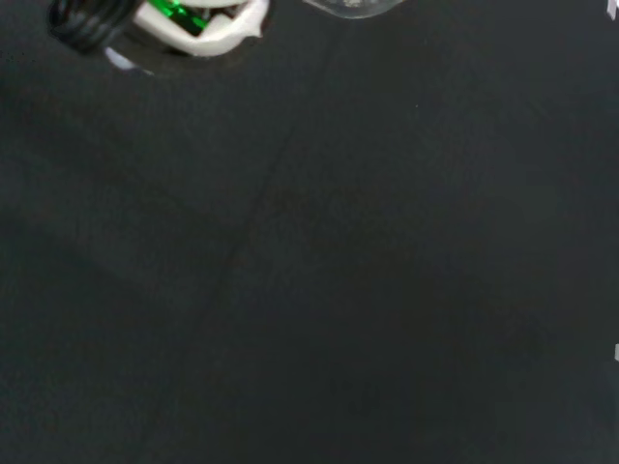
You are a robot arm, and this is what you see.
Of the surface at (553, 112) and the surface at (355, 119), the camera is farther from the surface at (553, 112).
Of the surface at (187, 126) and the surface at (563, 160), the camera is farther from the surface at (563, 160).
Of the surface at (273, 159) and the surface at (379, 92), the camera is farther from the surface at (379, 92).
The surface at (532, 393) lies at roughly 54.5 cm from the camera.
